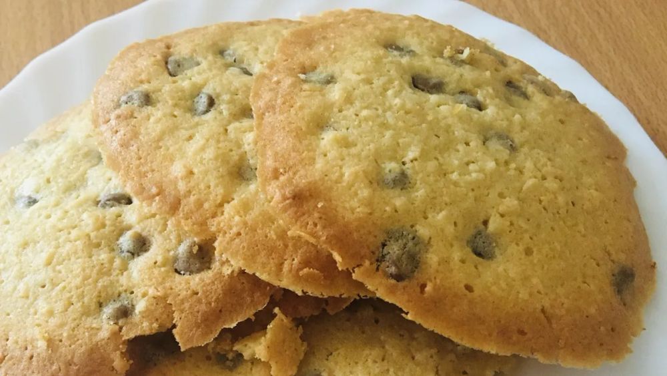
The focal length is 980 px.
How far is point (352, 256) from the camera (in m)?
0.17
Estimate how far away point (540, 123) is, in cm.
20.7
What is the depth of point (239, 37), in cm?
22.6
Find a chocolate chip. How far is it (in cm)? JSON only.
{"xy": [401, 253], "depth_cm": 17.6}
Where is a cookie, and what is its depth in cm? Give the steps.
Position in the image: (457, 184)
Endpoints: (277, 57), (641, 318)
Span in pixels = √((641 − 277)² + (318 − 57)²) = 448 px
Real span ≈ 8.6 cm
Depth = focal length × real span ÷ span in pixels = 980 × 8.6 ÷ 448 = 18.8 cm
